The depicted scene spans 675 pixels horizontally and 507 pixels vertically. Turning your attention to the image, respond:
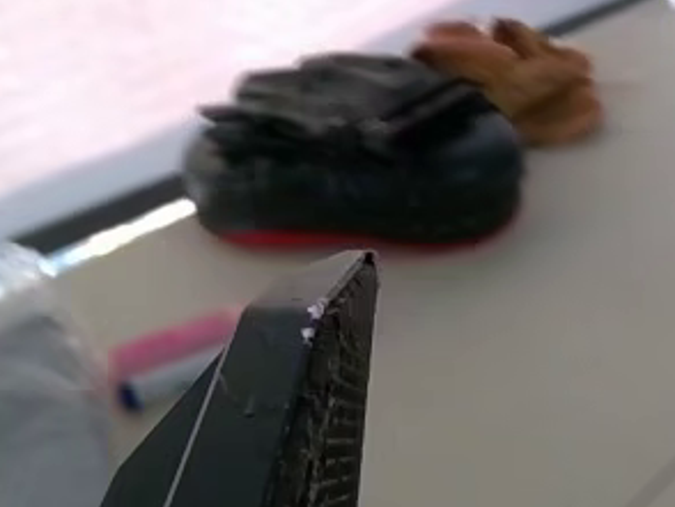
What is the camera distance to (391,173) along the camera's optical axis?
0.526 metres

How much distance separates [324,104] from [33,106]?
0.298 m

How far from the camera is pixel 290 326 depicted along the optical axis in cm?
7.8

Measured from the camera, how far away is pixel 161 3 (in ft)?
2.585

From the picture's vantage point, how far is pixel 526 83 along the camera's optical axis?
0.659 meters

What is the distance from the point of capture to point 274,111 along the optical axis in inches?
22.93

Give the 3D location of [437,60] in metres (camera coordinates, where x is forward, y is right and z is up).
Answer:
(0.646, 0.072, 0.139)

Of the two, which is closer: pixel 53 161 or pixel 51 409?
pixel 51 409

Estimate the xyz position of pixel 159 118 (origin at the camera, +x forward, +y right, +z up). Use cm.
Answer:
(82.6, -15.4, 12.0)

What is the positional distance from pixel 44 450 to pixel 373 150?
0.238 metres

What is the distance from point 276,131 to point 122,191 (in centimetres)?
30.1

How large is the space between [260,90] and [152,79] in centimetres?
20.6

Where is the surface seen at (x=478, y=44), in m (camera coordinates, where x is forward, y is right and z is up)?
(0.628, 0.100, 0.148)

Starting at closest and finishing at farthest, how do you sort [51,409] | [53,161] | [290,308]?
[290,308], [51,409], [53,161]

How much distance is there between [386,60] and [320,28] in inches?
10.59

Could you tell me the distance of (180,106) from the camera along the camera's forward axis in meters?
0.831

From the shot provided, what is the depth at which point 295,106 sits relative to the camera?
58.2cm

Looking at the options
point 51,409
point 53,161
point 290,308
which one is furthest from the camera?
point 53,161

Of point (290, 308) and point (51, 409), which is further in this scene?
point (51, 409)

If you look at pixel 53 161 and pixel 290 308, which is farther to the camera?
pixel 53 161

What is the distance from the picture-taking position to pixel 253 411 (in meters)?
0.070

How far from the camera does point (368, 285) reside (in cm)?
9.9

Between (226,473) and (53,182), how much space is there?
0.765 metres
